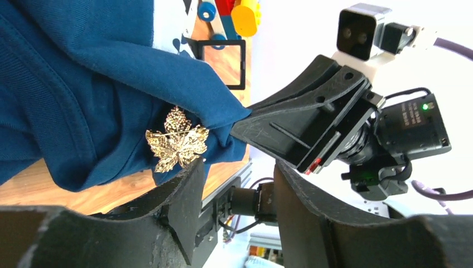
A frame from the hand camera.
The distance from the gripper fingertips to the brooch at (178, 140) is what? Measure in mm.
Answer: about 43 millimetres
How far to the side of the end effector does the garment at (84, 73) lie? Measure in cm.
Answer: 7.9 centimetres left
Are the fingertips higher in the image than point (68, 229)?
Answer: yes
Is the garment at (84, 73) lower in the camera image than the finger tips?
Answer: no
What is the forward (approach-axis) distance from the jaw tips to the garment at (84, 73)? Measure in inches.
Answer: about 0.8 inches
